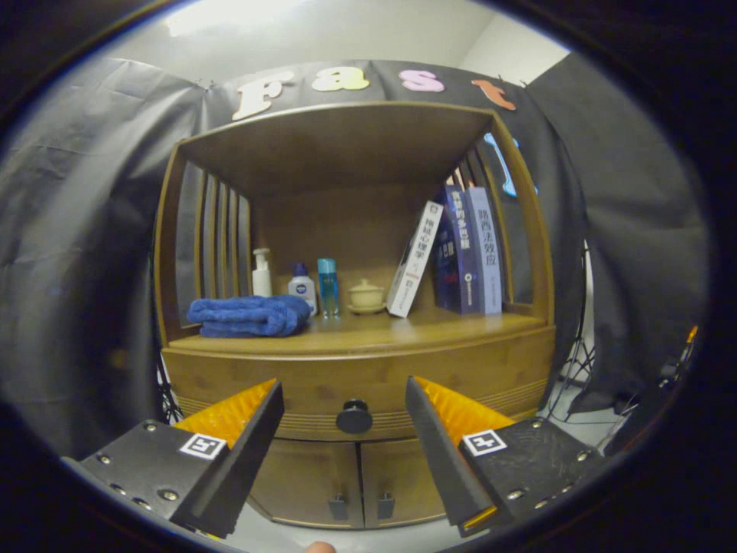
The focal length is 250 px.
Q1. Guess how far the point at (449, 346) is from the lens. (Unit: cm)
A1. 26.7 centimetres

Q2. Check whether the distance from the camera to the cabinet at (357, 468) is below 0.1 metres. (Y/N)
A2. N

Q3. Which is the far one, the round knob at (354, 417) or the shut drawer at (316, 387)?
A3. the shut drawer

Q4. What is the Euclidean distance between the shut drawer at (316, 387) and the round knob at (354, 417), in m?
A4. 0.061 metres

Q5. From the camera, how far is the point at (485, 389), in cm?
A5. 25.7 centimetres

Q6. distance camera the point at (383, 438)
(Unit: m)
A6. 0.245 metres

